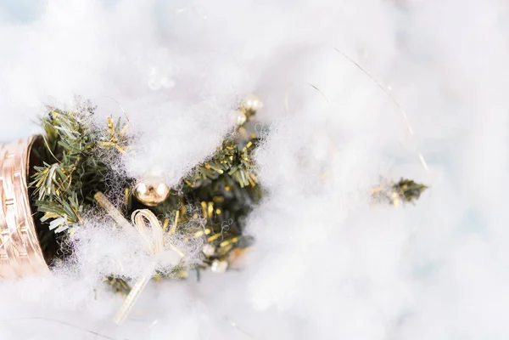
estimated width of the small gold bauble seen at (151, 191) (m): 0.016
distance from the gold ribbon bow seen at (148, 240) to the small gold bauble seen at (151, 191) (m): 0.023
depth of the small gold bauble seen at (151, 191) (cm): 27.3
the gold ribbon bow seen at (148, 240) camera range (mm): 278
